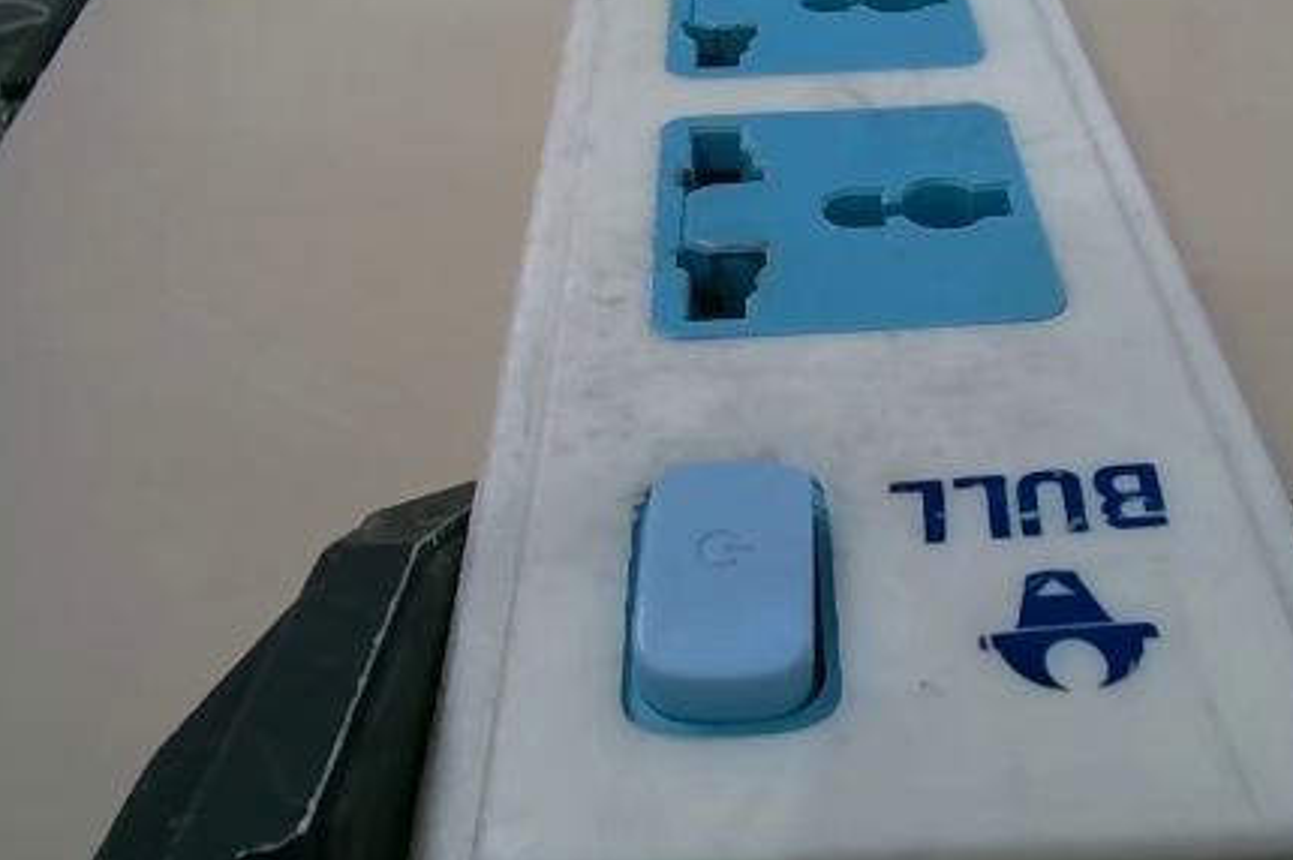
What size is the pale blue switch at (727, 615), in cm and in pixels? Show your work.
True size ≈ 1.6 cm
Edge pixels: (727, 461), (727, 729)
Apparent size = 729 - 461 = 268 px
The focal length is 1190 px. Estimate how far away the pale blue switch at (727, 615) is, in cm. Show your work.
Distance = focal length × true size / apparent size = 1190 × 1.6 / 268 = 7.1 cm
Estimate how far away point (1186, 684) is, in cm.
6.7
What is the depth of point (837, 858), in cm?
6.1
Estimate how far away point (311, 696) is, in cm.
6.6
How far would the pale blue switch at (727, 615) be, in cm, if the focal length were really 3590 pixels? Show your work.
Distance = focal length × true size / apparent size = 3590 × 1.6 / 268 = 21.4 cm
